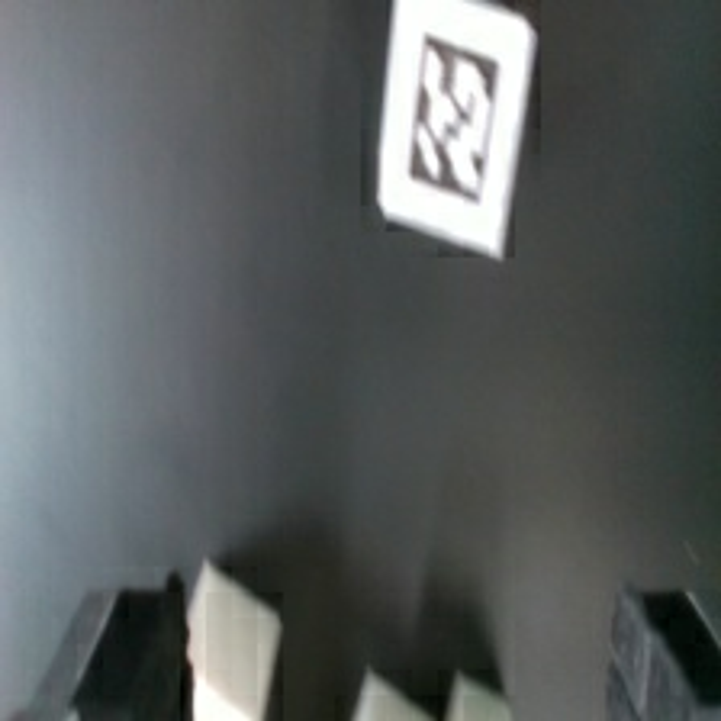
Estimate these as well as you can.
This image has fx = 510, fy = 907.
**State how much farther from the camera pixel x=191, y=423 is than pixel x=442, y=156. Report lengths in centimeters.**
By about 5.3 centimeters.

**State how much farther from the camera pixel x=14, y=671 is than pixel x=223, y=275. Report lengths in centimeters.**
By about 4.3 centimeters.

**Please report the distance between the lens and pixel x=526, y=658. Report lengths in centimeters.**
Somewhere near 19.8 centimeters.

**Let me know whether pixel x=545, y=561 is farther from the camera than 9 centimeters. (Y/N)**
Y.

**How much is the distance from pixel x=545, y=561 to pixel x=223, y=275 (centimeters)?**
roughly 12.8 centimeters

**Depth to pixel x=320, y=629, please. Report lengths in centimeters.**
I'd say 19.9 centimeters.

